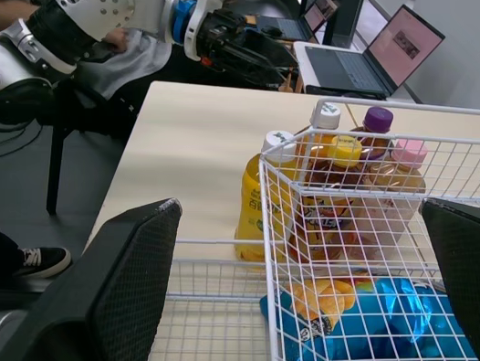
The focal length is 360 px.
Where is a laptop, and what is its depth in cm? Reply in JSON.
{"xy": [375, 73], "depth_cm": 117.4}
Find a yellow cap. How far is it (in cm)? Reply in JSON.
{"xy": [344, 152], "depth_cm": 32.7}
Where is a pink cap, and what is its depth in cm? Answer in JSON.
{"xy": [409, 152], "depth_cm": 33.4}
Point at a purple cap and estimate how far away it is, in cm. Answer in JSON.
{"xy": [379, 119], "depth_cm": 38.3}
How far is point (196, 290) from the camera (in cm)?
35.4
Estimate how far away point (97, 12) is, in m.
0.349
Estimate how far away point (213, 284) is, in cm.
36.1
